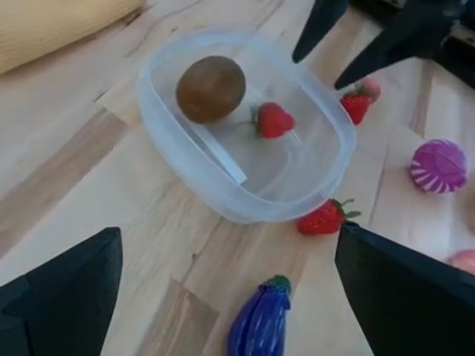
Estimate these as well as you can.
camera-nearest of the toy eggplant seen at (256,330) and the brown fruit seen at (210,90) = toy eggplant
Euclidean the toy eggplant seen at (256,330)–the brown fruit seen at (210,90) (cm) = 18
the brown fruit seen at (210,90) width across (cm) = 6
